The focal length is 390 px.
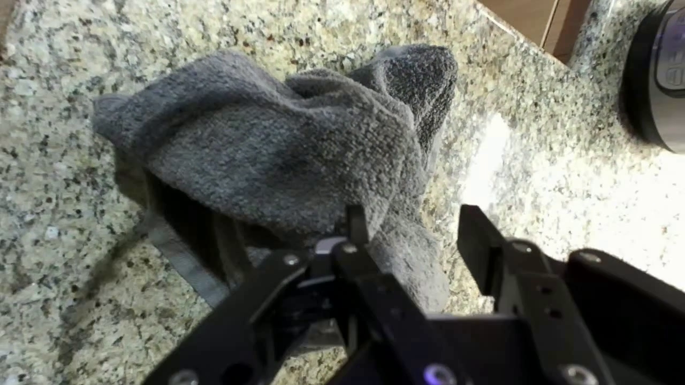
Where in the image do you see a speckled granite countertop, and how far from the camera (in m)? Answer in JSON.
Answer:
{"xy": [48, 214], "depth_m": 0.295}

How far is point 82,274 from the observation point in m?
0.308

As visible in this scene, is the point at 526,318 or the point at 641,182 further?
the point at 641,182

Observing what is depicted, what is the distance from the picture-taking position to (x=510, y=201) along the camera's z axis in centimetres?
49.7

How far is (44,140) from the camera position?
11.33 inches

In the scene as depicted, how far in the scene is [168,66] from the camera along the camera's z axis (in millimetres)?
315

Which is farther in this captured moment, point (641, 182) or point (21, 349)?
point (641, 182)

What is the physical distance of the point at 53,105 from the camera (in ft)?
0.942

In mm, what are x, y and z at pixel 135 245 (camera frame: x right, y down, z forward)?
(-171, 42, 321)

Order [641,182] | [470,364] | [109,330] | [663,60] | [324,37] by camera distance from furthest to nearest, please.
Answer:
[641,182], [663,60], [324,37], [109,330], [470,364]

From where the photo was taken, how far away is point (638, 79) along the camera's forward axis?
0.528 m

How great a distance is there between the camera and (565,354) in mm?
74

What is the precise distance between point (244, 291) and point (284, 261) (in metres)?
0.017

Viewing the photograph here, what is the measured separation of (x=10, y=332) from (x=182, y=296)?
11.9 centimetres

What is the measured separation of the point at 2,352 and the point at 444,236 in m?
0.412

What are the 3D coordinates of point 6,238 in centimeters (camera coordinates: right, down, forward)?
(-24.6, 3.3, 28.6)

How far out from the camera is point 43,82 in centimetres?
28.3

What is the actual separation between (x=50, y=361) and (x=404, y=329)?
0.345 m
